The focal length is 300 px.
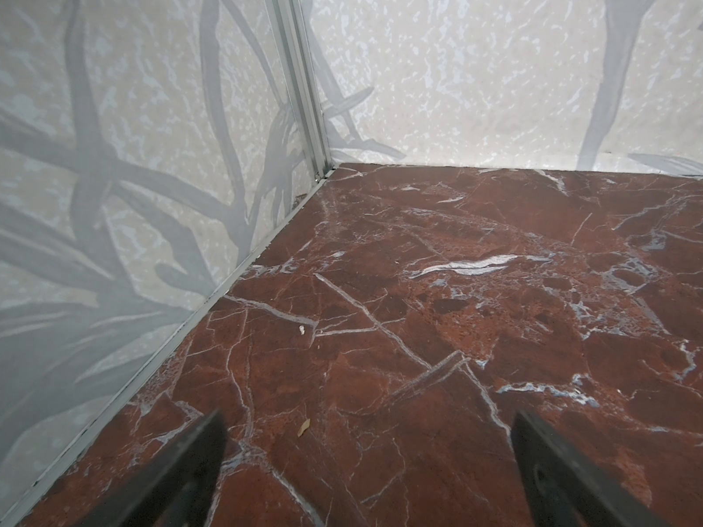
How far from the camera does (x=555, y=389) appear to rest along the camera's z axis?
17.6 cm

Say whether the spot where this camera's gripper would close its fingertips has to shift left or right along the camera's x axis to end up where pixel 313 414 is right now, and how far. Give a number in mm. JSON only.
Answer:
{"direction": "left", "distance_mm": 30}

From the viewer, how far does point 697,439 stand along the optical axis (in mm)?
145

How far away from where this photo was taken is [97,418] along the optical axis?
28.0cm

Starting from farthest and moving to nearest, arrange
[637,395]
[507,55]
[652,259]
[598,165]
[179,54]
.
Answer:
1. [598,165]
2. [507,55]
3. [179,54]
4. [652,259]
5. [637,395]

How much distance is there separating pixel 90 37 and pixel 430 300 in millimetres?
333

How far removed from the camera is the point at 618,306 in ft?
0.680

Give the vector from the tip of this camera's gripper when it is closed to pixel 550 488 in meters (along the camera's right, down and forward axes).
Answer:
(0.049, 0.008, -0.018)

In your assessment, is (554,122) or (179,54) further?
(554,122)

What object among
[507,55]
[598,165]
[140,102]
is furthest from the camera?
[598,165]

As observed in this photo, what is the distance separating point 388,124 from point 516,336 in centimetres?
35.1

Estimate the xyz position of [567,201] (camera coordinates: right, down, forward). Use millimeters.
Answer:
(234, -63, 304)

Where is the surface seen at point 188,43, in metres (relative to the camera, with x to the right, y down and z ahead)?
(-0.165, -0.210, 0.308)

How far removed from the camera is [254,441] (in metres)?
0.189

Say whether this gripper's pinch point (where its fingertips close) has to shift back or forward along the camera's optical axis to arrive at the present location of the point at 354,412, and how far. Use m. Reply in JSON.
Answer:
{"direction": "forward", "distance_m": 0.095}

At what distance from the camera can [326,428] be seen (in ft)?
0.610

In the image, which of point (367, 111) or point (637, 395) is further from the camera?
point (367, 111)

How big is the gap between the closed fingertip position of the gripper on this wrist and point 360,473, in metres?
0.092

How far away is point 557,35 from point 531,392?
14.08 inches

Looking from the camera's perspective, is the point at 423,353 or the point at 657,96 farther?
the point at 657,96

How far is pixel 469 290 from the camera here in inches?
9.61

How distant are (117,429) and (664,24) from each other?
0.580 meters

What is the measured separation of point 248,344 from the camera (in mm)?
245

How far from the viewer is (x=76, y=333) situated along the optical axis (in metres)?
0.260

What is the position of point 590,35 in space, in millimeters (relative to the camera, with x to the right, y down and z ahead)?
(258, -230, 299)

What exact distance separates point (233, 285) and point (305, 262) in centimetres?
7.3

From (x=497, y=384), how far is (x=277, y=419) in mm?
144
